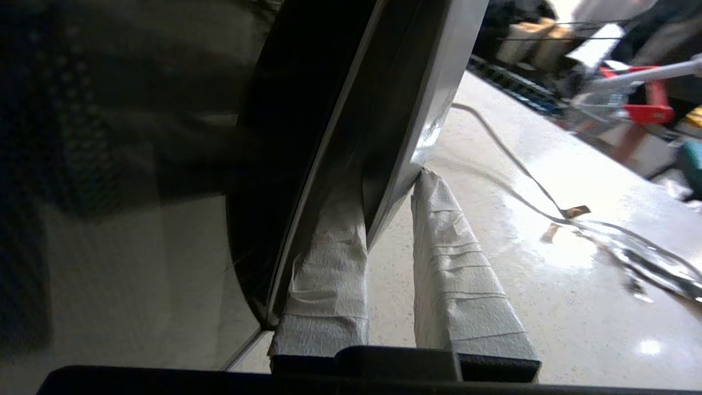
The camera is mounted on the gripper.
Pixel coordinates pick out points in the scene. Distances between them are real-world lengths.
Operator: Say how far the point at <644, 301> is from the point at <504, 270>.
Robot: 19.0 centimetres
Operator: Say how far the point at <531, 281> is from the point at <569, 206>.
Robot: 17.0 centimetres
Operator: Say how far the point at <612, 108> is from the point at <612, 223>.
Robot: 62.1 centimetres
Operator: The point at <504, 270> vs the point at <569, 206>, which is nearer the lens?
Robot: The point at <504, 270>
Operator: Distance of the point at <531, 281> from the lens?
Robot: 35.6 centimetres
